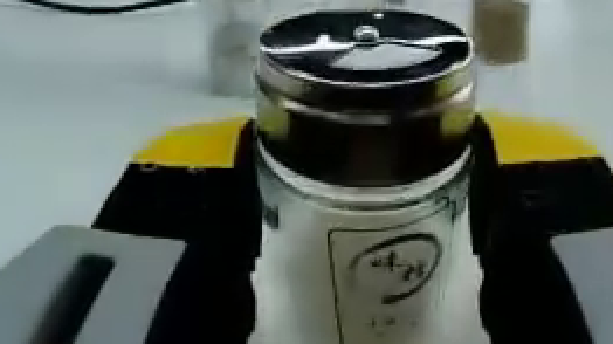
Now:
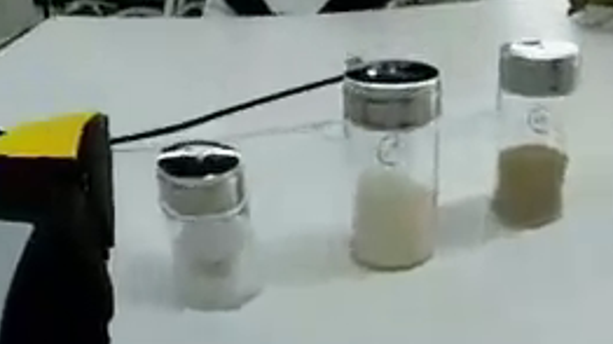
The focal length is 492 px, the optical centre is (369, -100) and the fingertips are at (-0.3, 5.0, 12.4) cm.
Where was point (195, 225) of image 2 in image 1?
[227, 5]
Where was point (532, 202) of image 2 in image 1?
[500, 42]
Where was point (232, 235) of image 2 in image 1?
[255, 18]
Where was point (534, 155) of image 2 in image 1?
[503, 6]
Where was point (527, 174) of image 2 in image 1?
[497, 19]
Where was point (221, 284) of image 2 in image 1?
[241, 69]
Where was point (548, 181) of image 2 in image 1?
[515, 26]
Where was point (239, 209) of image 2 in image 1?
out of view
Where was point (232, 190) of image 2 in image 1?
out of view
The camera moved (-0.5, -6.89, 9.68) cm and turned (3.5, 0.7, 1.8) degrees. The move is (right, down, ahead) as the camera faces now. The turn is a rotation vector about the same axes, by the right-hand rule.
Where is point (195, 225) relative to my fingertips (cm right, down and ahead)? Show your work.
Match in image 1: (227, 5)
Lens distortion: too large to triangulate
Estimated depth ≈ 18.5 cm
Right of the camera ≈ -8.2 cm
Down from the camera ≈ 15.4 cm
From the fingertips = (right, down, depth) − fingertips = (-8.2, 15.4, 18.5) − (-0.3, 5.0, 12.4) = (-7.9, 10.4, 6.1) cm
Between the fingers? no
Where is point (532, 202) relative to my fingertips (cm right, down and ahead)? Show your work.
Match in image 1: (500, 42)
Lens distortion: too large to triangulate
Estimated depth ≈ 26.2 cm
Right of the camera ≈ 10.5 cm
Down from the camera ≈ 19.5 cm
From the fingertips = (right, down, depth) − fingertips = (10.5, 19.5, 26.2) − (-0.3, 5.0, 12.4) = (10.8, 14.5, 13.8) cm
Between the fingers? no
